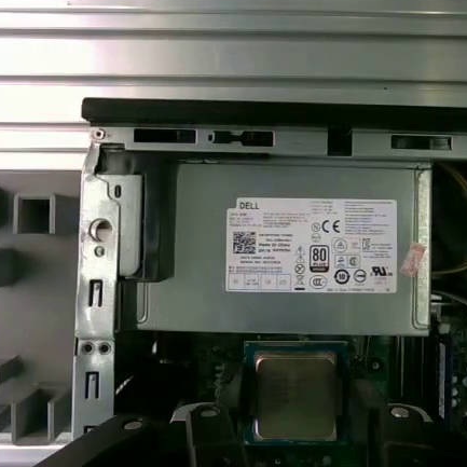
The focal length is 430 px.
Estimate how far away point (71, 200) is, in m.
0.33
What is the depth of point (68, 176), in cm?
34.7
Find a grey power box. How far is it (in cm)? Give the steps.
Position in the image: (304, 248)
Endpoints: (174, 245), (426, 248)
Size in the image = √((426 - 174)² + (248 - 245)²) = 252 px
Physical size ≈ 11.5 cm
Depth = focal length · physical size / size in the image = 430 · 11.5 / 252 = 19.6 cm
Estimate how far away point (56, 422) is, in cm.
30.6
